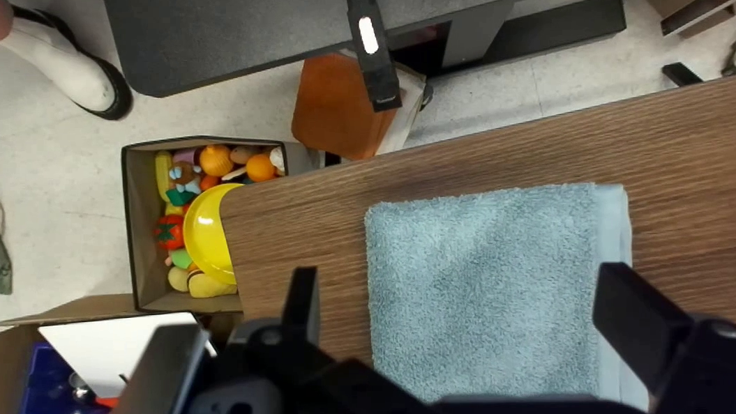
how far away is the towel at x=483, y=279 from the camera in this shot Close to 30.0 centimeters.
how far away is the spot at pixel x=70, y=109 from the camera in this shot Close to 113.7 centimeters.
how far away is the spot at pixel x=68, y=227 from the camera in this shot Close to 116.8 centimeters.
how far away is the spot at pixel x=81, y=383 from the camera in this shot Close to 101.2 centimeters.
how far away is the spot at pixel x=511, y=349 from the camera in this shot Close to 29.8 centimeters.
